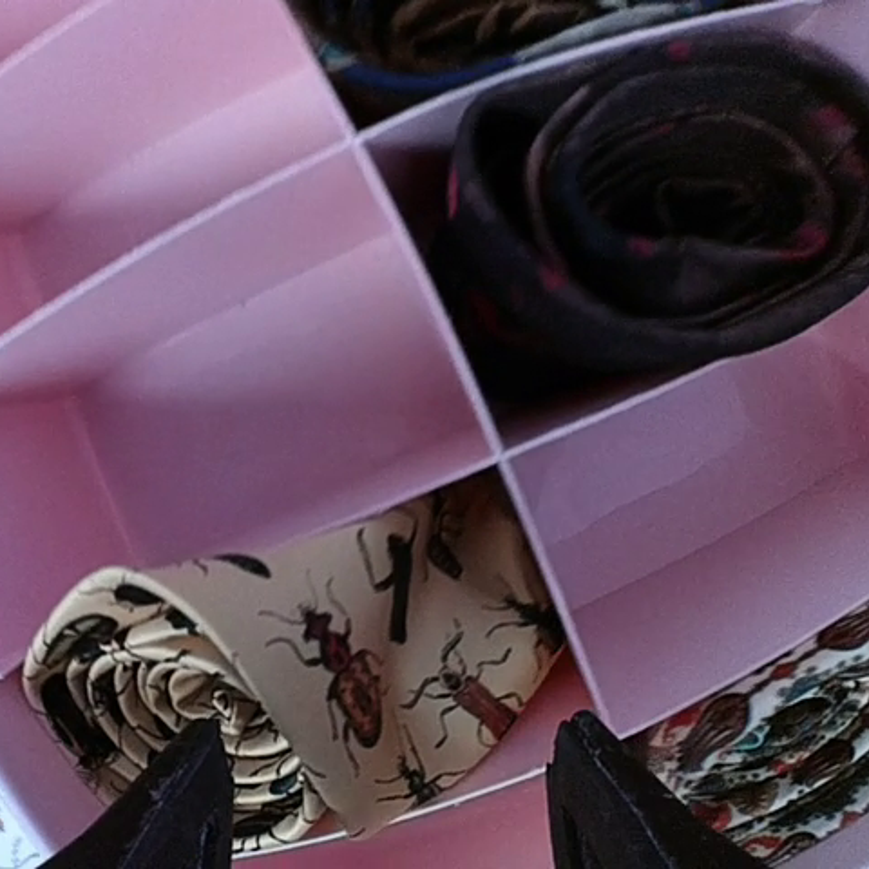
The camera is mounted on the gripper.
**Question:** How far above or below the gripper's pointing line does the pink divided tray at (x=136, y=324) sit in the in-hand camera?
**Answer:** up by 4.9 centimeters

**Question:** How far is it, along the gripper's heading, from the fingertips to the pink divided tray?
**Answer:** approximately 8.1 centimeters

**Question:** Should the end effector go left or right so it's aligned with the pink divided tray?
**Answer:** left

